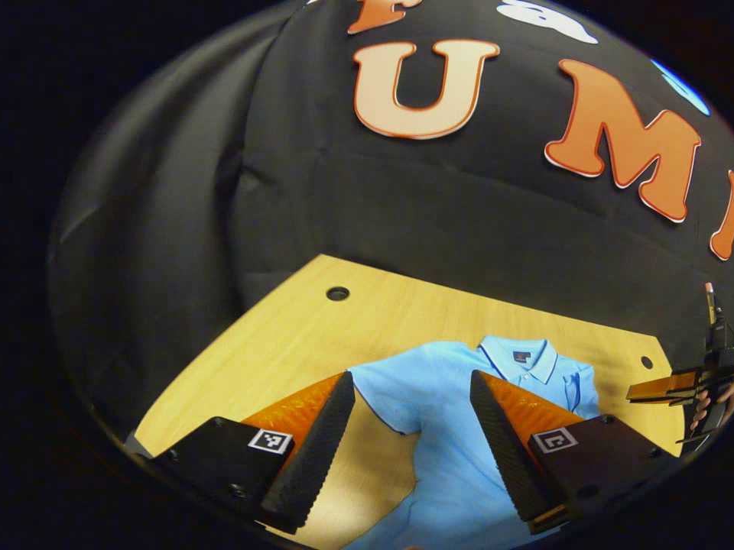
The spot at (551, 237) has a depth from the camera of 41.9 centimeters.
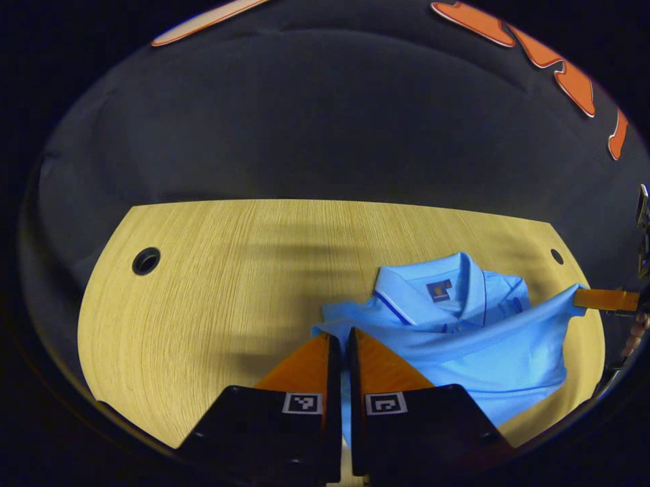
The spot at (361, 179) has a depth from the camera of 33.6 centimeters.
